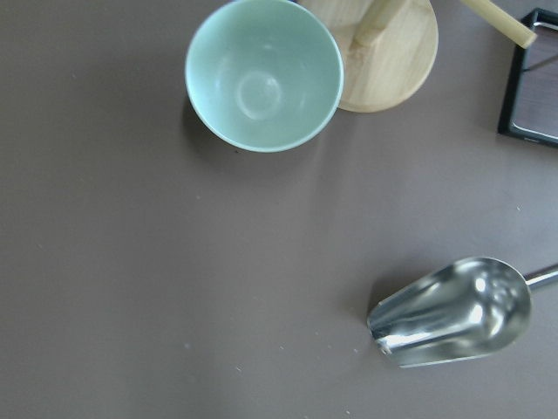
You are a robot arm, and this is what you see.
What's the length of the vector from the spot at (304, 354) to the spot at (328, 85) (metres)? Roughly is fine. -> 0.26 m
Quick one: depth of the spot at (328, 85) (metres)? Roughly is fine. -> 0.36 m
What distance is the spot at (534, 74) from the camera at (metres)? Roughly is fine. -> 0.42 m
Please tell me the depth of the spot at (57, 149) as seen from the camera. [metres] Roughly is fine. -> 0.38 m
